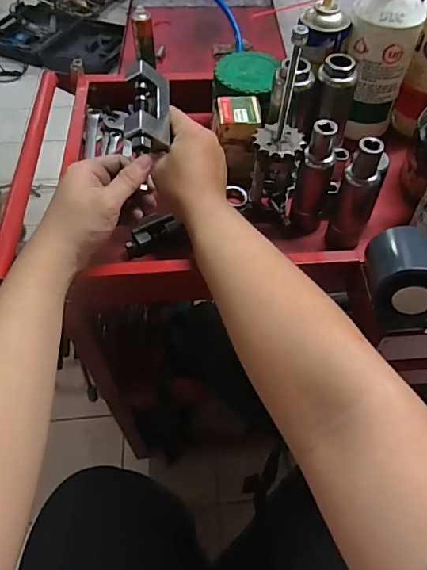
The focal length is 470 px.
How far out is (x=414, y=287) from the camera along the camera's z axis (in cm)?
35.7

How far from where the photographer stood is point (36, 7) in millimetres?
2298

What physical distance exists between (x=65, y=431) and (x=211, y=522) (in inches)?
16.01

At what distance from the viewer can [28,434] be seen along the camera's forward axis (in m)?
0.354

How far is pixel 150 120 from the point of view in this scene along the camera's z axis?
0.495 metres

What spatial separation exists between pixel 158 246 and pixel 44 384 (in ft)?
0.700

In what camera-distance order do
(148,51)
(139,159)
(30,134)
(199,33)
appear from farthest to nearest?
(199,33) → (148,51) → (30,134) → (139,159)

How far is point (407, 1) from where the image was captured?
513 mm

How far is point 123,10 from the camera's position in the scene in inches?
91.79

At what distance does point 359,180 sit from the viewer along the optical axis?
18.68 inches

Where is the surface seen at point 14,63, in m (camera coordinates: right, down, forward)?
(-0.895, -1.000, 2.060)

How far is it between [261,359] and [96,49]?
211.2cm

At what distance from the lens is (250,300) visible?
0.374 metres

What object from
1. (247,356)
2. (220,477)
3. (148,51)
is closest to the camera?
(247,356)

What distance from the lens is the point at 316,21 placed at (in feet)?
1.793

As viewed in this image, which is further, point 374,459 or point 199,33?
point 199,33

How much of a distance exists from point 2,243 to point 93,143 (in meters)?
0.239

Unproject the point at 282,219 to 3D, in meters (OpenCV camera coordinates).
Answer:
(0.084, -0.079, 0.558)

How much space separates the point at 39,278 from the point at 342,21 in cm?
46.6

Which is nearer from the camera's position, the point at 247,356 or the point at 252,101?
the point at 247,356

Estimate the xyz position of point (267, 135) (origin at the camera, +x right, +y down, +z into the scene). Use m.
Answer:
(0.059, -0.165, 0.501)

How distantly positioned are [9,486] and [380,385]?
255 millimetres
